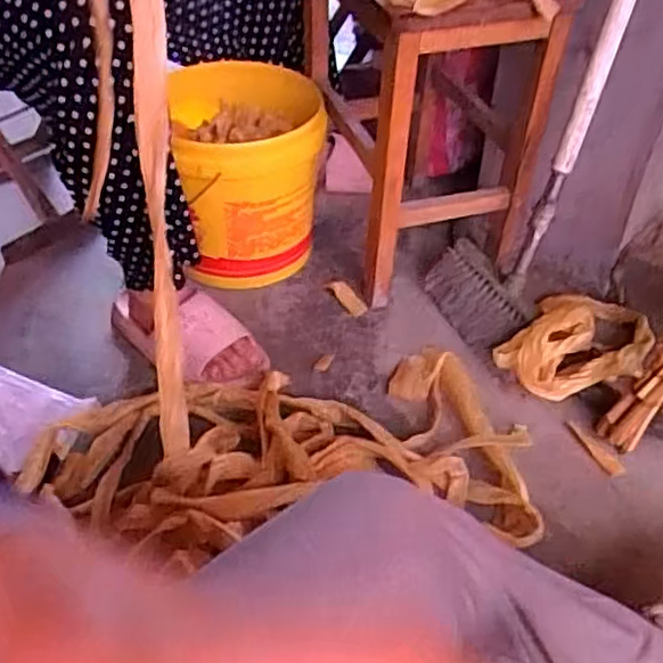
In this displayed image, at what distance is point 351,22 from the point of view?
161.1cm

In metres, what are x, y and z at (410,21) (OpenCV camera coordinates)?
(0.082, -0.322, 0.759)

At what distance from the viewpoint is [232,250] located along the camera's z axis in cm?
103.7

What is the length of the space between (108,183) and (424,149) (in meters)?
0.667

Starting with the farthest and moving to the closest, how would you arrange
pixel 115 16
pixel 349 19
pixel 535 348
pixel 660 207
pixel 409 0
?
1. pixel 349 19
2. pixel 660 207
3. pixel 535 348
4. pixel 409 0
5. pixel 115 16

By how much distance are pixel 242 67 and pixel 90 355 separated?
1.534 feet

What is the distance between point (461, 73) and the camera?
1.161m

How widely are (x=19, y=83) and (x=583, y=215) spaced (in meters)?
0.743

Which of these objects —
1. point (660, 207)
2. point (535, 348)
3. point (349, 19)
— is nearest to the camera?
point (535, 348)

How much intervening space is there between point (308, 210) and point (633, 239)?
0.453m

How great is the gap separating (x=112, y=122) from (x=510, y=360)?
0.540 meters

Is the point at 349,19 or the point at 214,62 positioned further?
the point at 349,19

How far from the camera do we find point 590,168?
1001mm

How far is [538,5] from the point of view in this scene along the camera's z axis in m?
0.787

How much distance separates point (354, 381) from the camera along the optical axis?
94.8 cm

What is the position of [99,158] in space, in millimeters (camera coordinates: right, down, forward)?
(-244, -181, 769)

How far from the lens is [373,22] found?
2.618 feet

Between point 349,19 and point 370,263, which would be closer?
point 370,263

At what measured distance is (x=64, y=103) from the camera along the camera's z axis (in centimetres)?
73.5

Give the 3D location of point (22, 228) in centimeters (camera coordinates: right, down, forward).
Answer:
(-47.8, -15.9, 113.1)

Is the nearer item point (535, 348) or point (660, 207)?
point (535, 348)

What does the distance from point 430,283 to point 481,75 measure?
382 mm

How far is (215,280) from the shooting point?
106.5 cm
